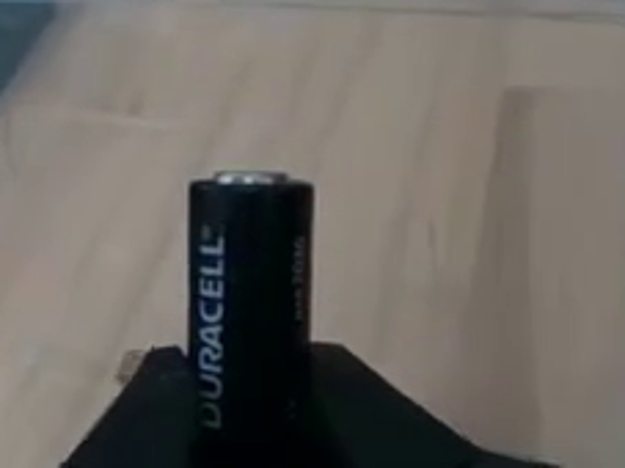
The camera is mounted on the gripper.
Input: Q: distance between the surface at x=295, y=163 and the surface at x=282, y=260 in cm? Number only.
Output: 27.7
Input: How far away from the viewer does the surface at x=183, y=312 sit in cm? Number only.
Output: 32.8
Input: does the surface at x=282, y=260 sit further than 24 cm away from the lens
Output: no
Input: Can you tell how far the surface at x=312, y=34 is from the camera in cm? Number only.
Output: 43.8
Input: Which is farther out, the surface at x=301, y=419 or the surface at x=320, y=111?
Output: surface at x=320, y=111
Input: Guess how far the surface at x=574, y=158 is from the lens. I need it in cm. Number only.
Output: 35.3
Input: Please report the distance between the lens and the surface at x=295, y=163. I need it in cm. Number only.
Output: 37.5
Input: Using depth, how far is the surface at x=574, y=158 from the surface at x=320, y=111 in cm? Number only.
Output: 10.4
